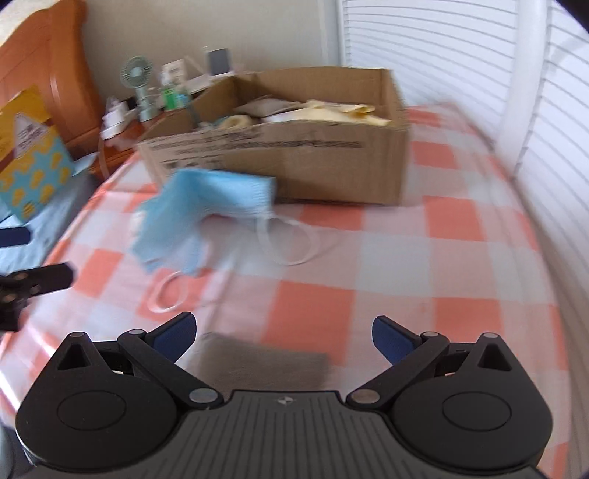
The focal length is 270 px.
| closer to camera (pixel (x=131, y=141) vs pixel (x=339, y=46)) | pixel (x=131, y=141) |
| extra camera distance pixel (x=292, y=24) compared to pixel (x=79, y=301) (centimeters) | 49 |
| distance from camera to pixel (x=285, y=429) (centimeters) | 5 |
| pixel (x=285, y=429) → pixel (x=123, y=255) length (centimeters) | 26 |
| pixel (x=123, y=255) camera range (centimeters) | 25 |
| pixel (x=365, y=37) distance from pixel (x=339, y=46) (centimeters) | 21 |
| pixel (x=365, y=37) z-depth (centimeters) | 59 |
